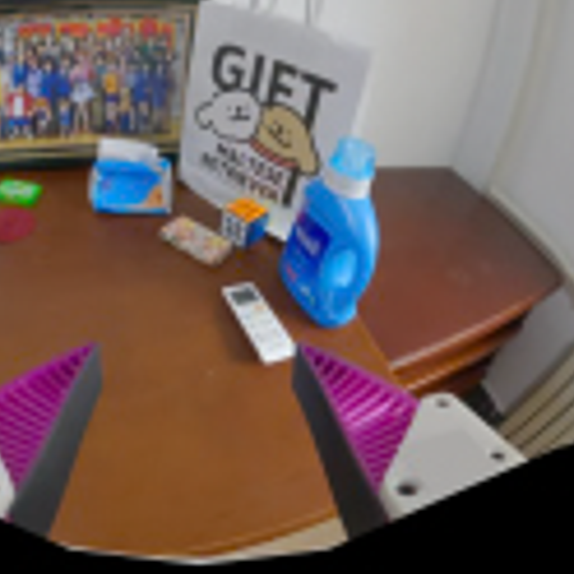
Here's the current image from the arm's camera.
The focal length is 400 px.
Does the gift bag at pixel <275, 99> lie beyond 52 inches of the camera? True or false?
false

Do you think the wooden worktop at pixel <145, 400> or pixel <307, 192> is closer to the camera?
wooden worktop at pixel <145, 400>

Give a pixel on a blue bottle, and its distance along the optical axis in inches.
<340, 243>, 19.5 inches

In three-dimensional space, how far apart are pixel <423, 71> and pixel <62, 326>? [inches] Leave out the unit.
43.0

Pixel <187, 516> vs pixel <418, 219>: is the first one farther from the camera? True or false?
false

